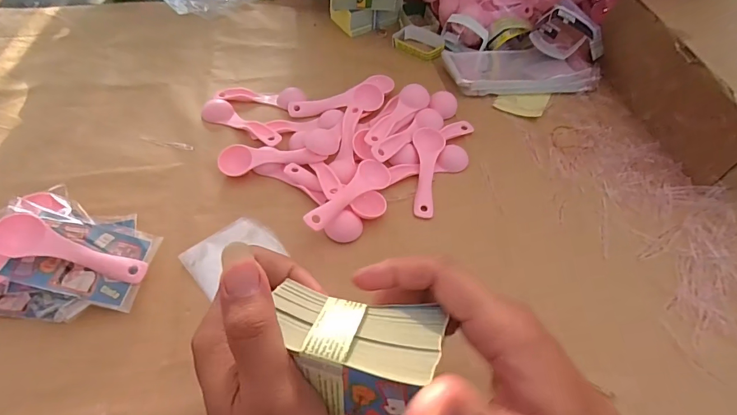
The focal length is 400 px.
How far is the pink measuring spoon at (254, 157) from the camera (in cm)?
42.6
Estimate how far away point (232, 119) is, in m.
0.45
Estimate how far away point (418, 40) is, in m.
0.56
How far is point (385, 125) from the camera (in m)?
0.45
